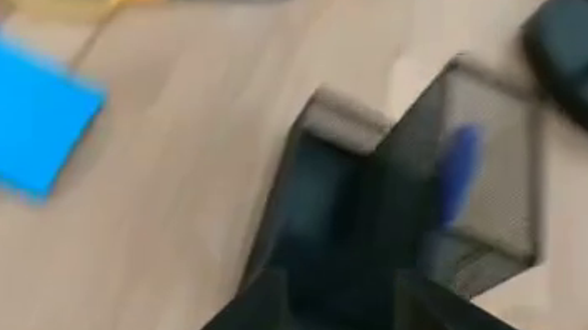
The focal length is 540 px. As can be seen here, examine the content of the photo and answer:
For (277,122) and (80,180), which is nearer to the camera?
(80,180)

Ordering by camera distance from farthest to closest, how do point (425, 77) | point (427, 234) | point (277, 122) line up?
point (425, 77), point (277, 122), point (427, 234)

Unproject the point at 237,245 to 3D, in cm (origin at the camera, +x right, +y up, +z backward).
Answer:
(-3.1, -4.4, -28.7)

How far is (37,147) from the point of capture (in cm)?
26.7

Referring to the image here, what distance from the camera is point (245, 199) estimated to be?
1.000 ft

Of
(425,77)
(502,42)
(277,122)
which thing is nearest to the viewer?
(277,122)

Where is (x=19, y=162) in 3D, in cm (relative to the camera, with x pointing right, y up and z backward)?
(-13.5, 0.1, -26.0)

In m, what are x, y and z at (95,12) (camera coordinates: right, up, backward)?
(-0.122, 0.093, -0.332)

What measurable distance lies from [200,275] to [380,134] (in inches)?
5.36

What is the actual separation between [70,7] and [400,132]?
210 mm

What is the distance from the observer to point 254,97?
34.5cm

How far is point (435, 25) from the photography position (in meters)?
0.452

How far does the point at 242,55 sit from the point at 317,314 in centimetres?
17.6

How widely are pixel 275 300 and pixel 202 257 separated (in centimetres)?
19.7

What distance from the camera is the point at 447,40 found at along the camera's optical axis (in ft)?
1.468

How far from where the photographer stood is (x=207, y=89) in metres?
0.335

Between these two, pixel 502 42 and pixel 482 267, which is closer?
pixel 482 267

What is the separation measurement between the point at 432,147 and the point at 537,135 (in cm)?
5.8

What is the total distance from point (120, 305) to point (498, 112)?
20.5 cm

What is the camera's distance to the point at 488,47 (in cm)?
46.4

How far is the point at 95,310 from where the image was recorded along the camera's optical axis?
0.244 meters

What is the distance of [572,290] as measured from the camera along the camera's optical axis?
1.167 feet
